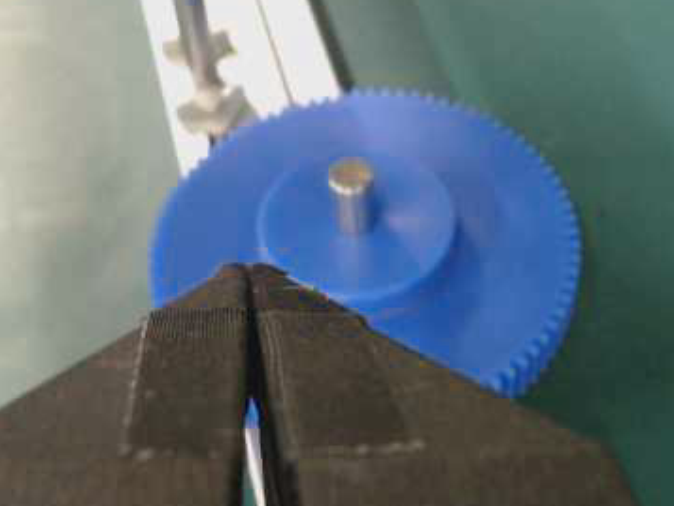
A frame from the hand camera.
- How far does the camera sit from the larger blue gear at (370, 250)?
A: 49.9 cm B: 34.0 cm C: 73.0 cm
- B
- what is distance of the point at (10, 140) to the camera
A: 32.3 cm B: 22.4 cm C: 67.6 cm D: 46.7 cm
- D
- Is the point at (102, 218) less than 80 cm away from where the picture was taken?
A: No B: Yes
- B
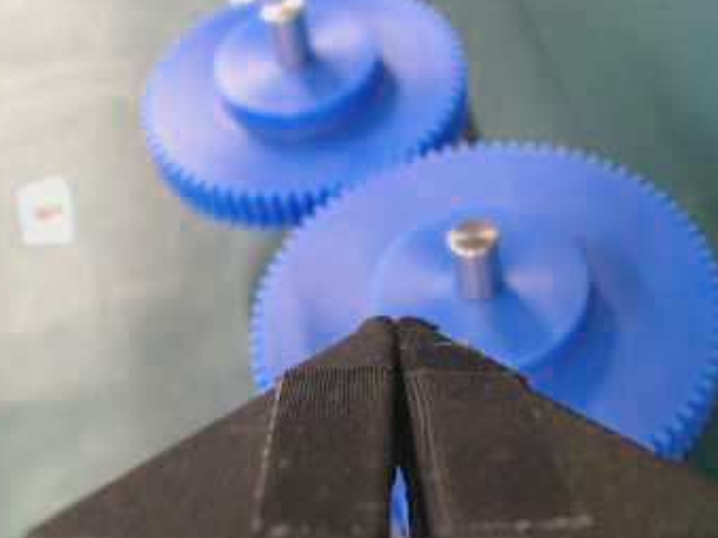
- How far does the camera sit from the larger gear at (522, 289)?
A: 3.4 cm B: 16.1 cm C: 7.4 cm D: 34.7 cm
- D
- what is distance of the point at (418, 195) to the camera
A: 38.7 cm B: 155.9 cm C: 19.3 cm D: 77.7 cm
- A
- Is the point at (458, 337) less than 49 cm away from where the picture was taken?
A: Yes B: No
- A
